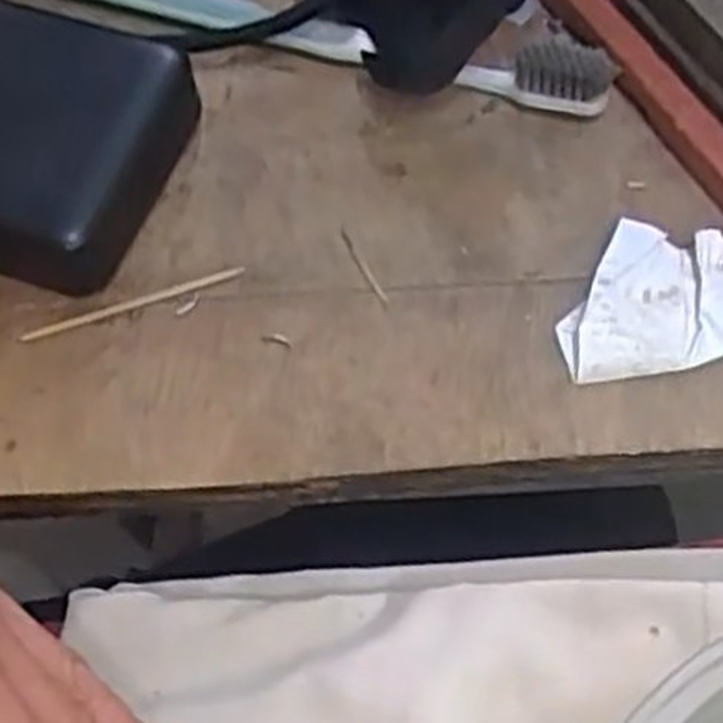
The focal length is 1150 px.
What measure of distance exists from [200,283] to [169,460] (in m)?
0.05

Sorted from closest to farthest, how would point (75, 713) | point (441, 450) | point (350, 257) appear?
1. point (75, 713)
2. point (441, 450)
3. point (350, 257)

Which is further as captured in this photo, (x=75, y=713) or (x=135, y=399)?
(x=135, y=399)

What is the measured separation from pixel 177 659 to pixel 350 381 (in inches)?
3.26

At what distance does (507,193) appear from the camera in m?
0.32

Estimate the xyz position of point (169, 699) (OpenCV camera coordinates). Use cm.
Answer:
(-4.8, 8.5, 28.7)

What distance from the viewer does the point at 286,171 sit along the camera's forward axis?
0.33 m

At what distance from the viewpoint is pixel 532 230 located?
31.3cm

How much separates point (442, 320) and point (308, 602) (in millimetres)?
81

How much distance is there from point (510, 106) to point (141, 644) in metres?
0.18

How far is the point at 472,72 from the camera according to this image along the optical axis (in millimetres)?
339

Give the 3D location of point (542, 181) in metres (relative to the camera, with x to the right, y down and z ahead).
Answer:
(0.051, -0.050, 0.322)

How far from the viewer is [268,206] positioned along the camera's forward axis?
0.32 metres

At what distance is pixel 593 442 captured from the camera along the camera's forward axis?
0.918 ft

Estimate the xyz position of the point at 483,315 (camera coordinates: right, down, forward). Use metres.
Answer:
(0.032, -0.012, 0.300)

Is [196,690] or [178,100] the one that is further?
[178,100]

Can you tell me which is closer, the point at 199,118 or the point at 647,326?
the point at 647,326

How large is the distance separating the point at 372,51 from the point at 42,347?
0.13 m

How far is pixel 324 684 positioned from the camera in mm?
274

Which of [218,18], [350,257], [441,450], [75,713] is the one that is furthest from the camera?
[218,18]

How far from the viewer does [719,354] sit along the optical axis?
288 millimetres

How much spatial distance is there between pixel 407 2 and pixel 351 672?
18.7 centimetres

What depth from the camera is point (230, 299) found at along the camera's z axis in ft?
1.01
